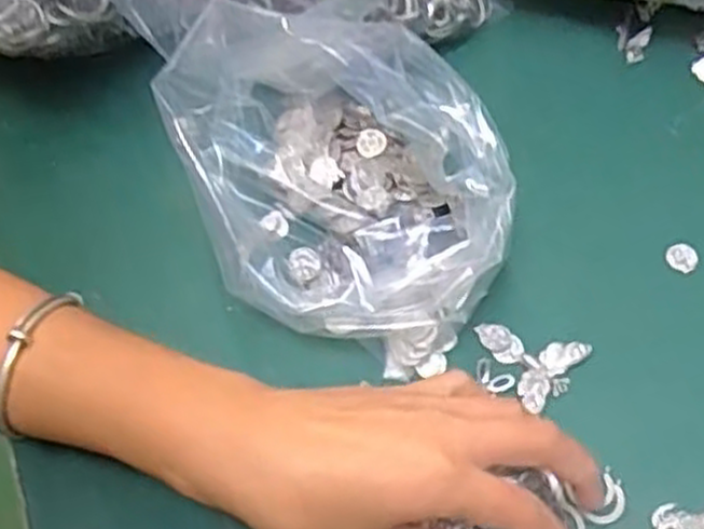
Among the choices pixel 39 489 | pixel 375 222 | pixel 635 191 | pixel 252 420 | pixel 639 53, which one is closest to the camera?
pixel 252 420

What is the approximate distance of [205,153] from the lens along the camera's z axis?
390mm

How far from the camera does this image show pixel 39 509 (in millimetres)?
351

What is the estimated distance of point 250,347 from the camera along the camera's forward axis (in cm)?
41.1

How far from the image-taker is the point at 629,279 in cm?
42.3

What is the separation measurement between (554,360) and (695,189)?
13.2 centimetres

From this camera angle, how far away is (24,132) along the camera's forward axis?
0.47m

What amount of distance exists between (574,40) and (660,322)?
0.18 meters

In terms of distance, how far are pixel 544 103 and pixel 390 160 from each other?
4.33 inches

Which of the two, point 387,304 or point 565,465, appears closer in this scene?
point 565,465

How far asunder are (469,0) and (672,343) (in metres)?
0.22

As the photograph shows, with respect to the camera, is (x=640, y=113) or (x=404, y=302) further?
(x=640, y=113)

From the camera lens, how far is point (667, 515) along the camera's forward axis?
14.18 inches

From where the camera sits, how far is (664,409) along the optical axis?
1.272 ft

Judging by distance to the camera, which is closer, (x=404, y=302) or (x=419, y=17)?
(x=404, y=302)

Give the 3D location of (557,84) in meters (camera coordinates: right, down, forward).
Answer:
(0.116, -0.101, 0.487)

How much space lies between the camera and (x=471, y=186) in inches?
13.43

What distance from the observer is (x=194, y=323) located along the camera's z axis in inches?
16.33

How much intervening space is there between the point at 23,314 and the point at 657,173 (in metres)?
0.32

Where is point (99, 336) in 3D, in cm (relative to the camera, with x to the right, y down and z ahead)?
(-9.7, 2.8, 33.2)

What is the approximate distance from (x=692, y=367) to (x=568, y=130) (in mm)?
146

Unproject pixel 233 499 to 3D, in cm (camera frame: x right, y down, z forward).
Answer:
(-4.1, 8.2, 30.0)

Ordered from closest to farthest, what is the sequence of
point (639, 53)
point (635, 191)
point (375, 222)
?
point (375, 222), point (635, 191), point (639, 53)
